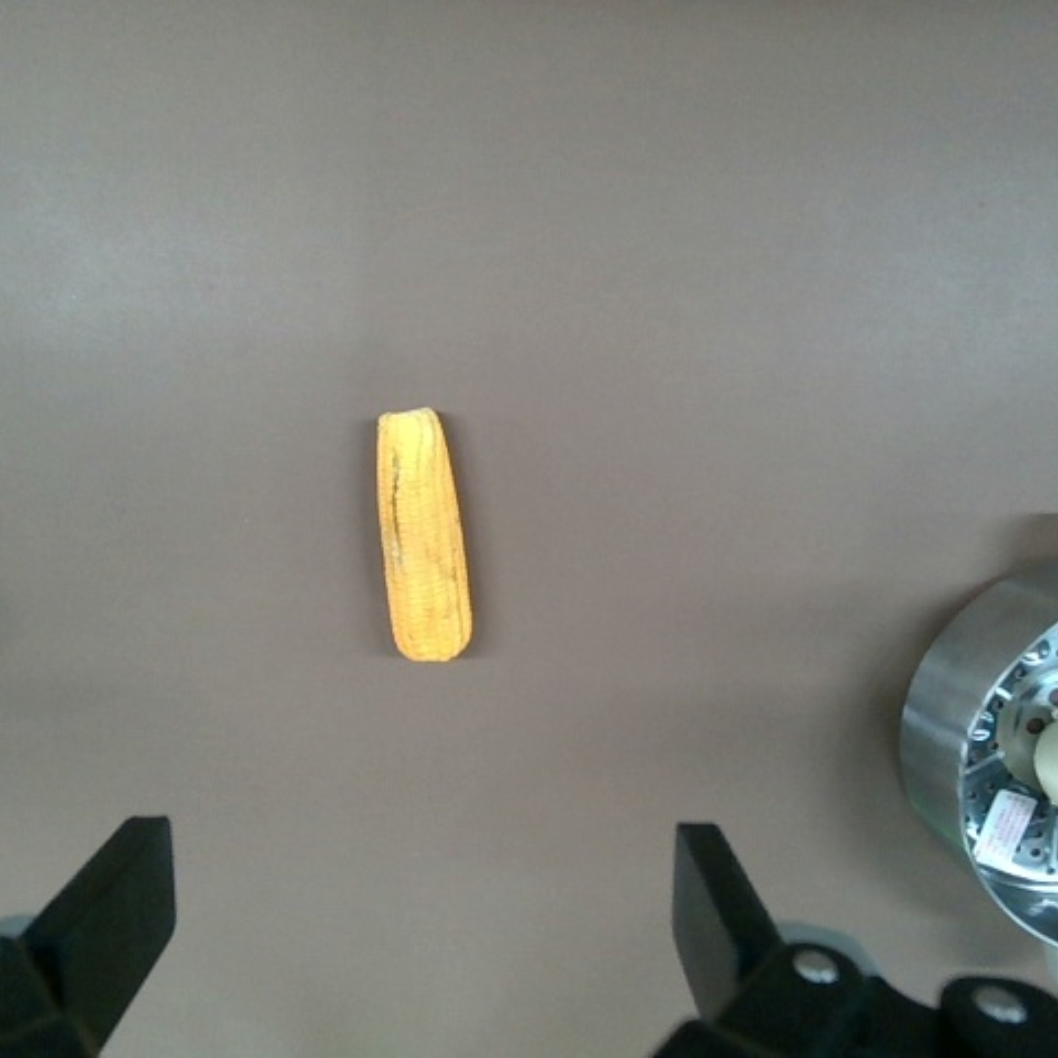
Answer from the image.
From the image, the width of the corn is estimated at 4.8 centimeters.
In the real world, the longest dimension of the corn is about 15.1 centimeters.
The camera's distance to the corn comes out to 50.8 centimeters.
